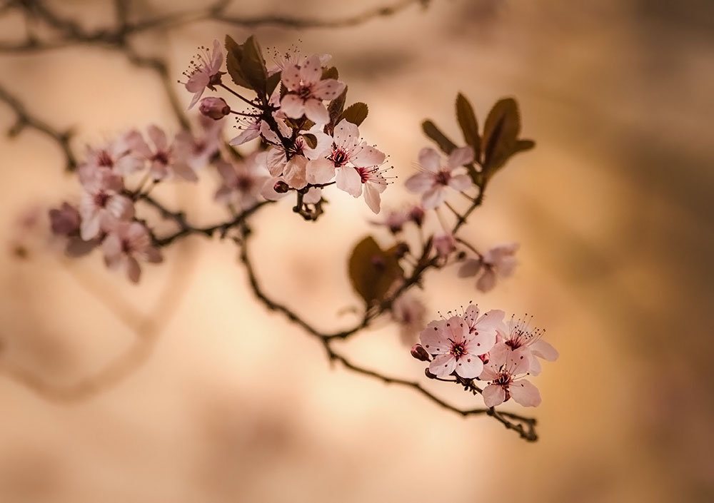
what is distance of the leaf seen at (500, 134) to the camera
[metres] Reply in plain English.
The camera sees the leaf seen at (500, 134) at a depth of 0.197 metres.
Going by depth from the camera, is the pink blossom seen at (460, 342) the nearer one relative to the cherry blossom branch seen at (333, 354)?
yes
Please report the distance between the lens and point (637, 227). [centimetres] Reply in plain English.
From the viewpoint of this photo, point (637, 227) is 30.7 centimetres away.
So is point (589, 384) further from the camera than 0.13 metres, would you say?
yes
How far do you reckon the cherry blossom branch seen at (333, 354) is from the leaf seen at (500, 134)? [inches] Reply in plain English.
The straight-line distance between the cherry blossom branch seen at (333, 354) and the leaf seen at (500, 134) is 3.5 inches.
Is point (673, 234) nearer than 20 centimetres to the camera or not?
no
